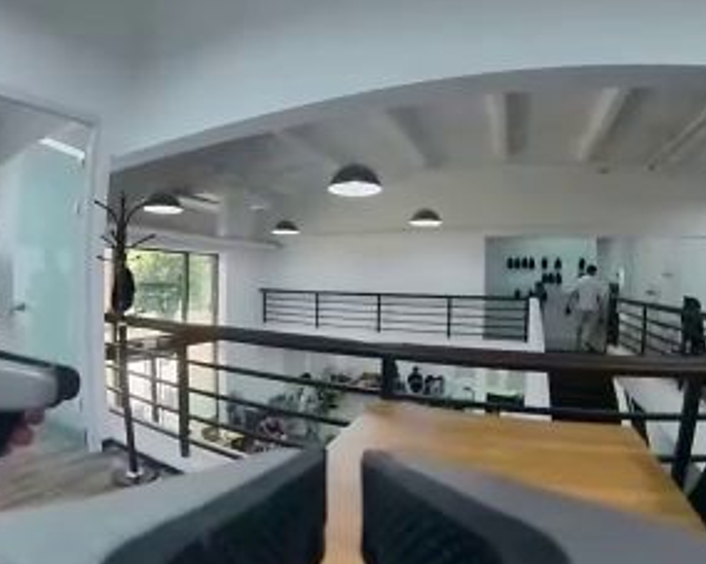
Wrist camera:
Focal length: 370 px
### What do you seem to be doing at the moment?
Being held up on an upper floor

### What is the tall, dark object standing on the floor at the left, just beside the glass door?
A coat rack

### Estimate depth: point column 446, row 267. Report lengths in m.
6.86

### camera distance: the table seen at column 525, row 455 less than point column 98, row 391? Answer yes or no.
Yes.

### From the camera, how far is point column 207, row 264 in m?
7.06

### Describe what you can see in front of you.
I see a bright, white-walled upper floor with dark metal railings overlooking a lower level, with dome-shaped hanging lamps, a wooden surface in front of my gripper and a person on the far right side.

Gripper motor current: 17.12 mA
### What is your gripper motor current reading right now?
17.12 mA

